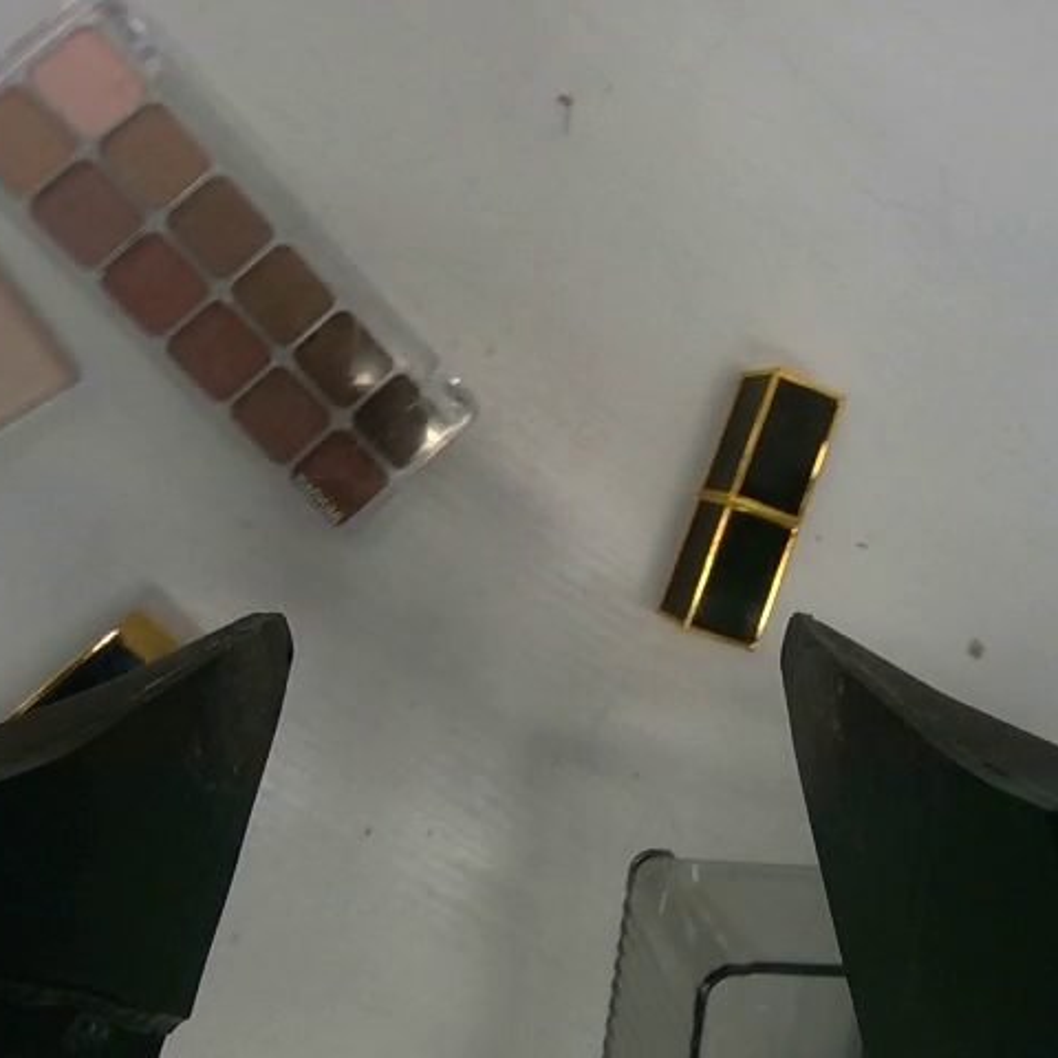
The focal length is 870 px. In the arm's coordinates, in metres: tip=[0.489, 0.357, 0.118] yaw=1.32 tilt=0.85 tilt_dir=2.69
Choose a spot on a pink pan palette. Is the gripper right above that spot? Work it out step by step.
Pink pan palette: at (91, 137)
Going straight down, the gripper lands at: (473, 582)
Error right in the picture ≈ -0.090 m
Error up in the picture ≈ 0.107 m
Picture right, in the arm's axes = (cos(yaw), sin(yaw)) = (cos(1.32), sin(1.32)) = (0.248, 0.969)
Picture up, in the arm's axes = (-sin(yaw), cos(yaw)) = (-0.969, 0.248)
Move = error right * picture right + error up * picture up = -0.090 * (0.248, 0.969) + 0.107 * (-0.969, 0.248) = (-0.126, -0.061) m
Target = tip + move = (0.489, 0.357) + (-0.126, -0.061) = (0.363, 0.296) m
Distance to move = sqrt((-0.126)^2 + (-0.061)^2) = 0.140 m
Lined up (within 0.02 m)? 0.140 >= 0.02, so no
